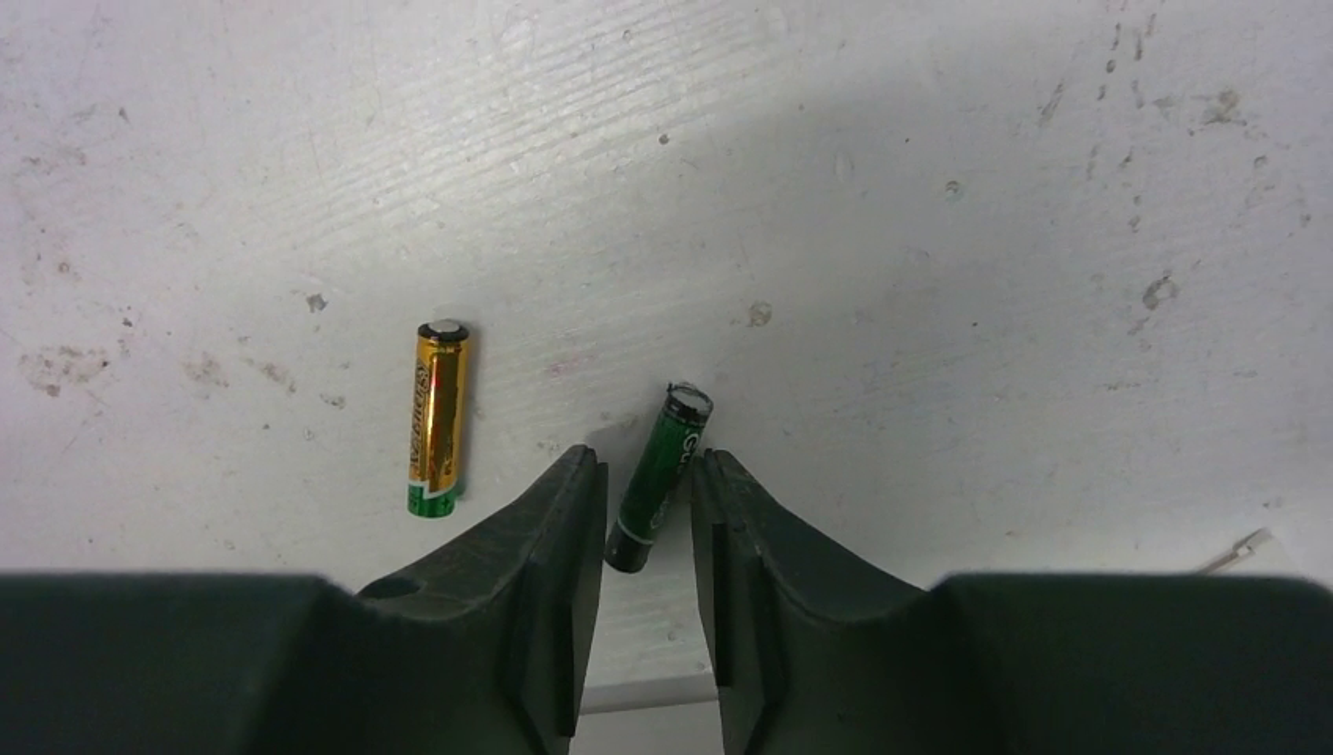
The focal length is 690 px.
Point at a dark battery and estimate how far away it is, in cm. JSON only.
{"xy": [683, 417], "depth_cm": 14.1}
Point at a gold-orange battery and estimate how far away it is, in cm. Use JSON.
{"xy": [442, 337], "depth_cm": 13.8}
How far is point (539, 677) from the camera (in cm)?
7.5
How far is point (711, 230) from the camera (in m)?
0.14
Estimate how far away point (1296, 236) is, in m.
0.13
